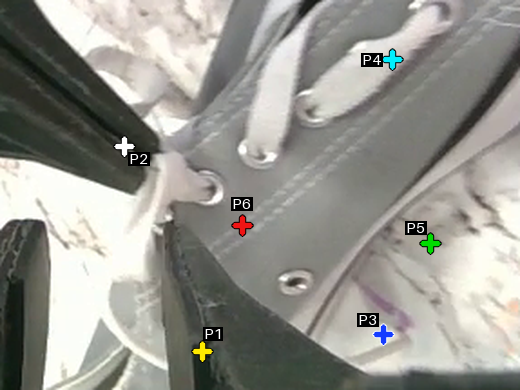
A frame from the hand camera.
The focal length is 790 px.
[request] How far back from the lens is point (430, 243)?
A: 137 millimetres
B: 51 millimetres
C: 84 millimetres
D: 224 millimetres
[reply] D
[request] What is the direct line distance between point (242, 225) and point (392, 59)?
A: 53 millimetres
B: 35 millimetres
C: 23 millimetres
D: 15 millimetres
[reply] A
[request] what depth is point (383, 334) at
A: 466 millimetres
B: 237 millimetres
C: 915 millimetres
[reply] B
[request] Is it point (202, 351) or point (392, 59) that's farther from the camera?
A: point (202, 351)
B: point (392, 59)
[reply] B
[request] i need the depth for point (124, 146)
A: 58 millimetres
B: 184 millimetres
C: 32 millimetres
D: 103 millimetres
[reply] B
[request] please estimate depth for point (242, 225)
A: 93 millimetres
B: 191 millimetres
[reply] B
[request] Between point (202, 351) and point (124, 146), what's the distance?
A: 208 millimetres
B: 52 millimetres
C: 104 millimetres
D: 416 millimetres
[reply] C
